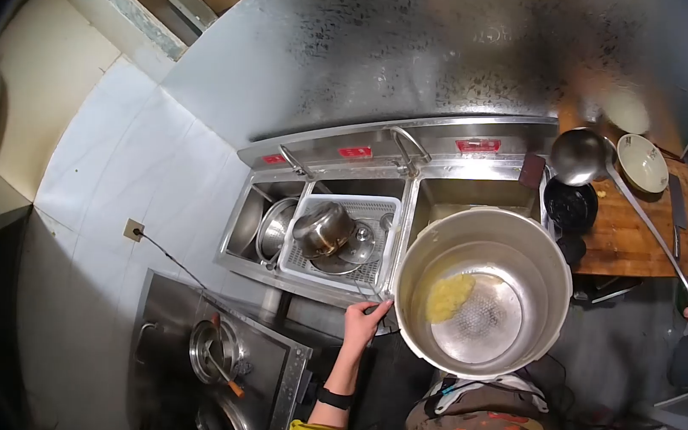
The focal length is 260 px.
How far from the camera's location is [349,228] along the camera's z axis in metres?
0.930

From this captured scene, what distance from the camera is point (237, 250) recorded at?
1.473m

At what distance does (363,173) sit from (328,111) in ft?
0.928

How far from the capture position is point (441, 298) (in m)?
0.617

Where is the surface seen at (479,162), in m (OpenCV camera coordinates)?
(0.434, -0.168, 0.753)

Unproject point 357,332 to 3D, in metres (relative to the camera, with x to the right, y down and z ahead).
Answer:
(0.022, 0.207, 0.430)

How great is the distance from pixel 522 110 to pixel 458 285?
0.530 metres

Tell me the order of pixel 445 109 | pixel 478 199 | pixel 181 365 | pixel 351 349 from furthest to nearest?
pixel 181 365
pixel 478 199
pixel 445 109
pixel 351 349

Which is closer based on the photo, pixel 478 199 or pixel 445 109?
pixel 445 109

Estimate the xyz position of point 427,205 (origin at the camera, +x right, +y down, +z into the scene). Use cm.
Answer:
(32.4, -3.6, 98.2)

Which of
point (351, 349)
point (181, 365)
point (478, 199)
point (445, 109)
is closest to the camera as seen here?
point (351, 349)

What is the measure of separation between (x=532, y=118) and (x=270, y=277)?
106.6 cm

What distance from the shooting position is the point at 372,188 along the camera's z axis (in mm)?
950

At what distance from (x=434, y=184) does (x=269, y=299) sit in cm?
129.7

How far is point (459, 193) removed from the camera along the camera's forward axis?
0.850 metres

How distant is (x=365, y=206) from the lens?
963 mm

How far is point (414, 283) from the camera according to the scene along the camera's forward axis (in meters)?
0.548

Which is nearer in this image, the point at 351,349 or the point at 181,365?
the point at 351,349

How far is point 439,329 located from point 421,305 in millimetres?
83

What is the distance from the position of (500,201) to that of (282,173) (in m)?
0.981

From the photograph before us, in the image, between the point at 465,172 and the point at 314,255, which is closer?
the point at 465,172

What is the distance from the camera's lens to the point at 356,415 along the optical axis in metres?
1.265

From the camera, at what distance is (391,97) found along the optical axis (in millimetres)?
832
